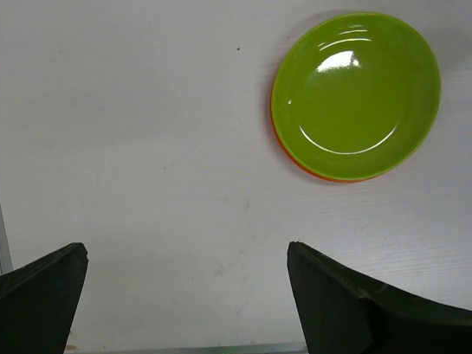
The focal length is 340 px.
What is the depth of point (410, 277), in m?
0.354
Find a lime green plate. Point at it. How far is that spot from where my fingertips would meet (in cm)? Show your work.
Where the fingertips would meet: at (184, 249), depth ≈ 14.9 cm
Lime green plate: at (357, 90), depth ≈ 32.3 cm
Forward = object depth - fingertip depth = 32.3 - 14.9 = 17.4 cm
Right of the fingertips ≈ 15.9 cm
Down from the fingertips ≈ -13.4 cm
Distance = √(forward² + right² + down²) = √(17.4² + 15.9² + (-13.4)²) = 27.1 cm
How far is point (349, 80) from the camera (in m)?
0.322
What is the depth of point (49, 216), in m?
0.384
